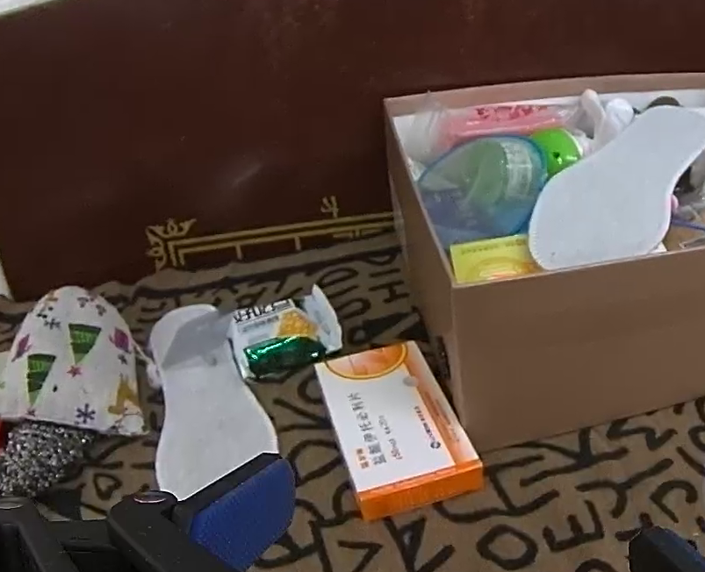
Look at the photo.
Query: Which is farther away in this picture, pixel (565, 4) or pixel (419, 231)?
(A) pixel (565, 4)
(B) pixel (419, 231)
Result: A
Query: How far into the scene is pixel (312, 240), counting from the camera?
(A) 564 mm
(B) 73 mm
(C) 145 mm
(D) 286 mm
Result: A
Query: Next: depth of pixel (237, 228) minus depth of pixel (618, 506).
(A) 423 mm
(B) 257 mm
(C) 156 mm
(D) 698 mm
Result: B
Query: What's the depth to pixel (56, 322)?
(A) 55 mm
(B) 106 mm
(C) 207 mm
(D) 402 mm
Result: D
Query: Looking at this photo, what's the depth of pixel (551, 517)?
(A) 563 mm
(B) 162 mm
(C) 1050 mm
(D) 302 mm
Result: D
